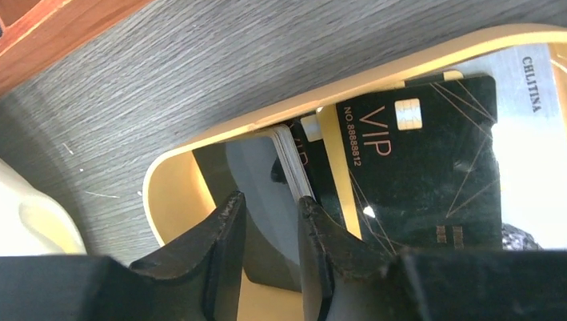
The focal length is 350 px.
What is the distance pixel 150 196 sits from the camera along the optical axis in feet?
0.529

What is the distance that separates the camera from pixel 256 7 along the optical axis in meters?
0.146

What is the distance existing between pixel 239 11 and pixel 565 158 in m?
0.133

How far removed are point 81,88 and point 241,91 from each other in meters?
0.118

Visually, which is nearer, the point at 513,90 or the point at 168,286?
the point at 168,286

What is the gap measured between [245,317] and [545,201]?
14.1cm

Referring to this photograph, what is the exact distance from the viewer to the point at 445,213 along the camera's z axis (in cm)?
13.4

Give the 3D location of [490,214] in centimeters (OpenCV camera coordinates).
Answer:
(7.6, 2.0, 12.7)

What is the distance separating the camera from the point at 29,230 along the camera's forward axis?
230mm

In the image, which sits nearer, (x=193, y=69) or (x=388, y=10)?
(x=388, y=10)

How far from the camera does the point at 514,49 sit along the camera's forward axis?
0.105 meters

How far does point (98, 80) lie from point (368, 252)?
7.53 inches

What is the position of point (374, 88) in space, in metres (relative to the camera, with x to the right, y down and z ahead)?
(0.030, -0.023, 0.113)

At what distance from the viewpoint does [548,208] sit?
119 mm

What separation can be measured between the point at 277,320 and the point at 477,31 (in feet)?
0.489

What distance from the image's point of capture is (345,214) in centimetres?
15.4

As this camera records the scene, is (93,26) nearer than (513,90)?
No

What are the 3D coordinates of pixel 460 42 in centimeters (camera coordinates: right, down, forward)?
(5.5, -3.7, 10.8)

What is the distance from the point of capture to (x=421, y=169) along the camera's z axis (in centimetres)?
13.0

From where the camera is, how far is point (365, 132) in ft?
0.442

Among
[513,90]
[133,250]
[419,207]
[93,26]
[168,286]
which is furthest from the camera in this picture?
[133,250]

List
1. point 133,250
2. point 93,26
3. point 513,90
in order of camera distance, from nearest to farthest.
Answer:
point 513,90, point 93,26, point 133,250

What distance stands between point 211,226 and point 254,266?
3.81 inches
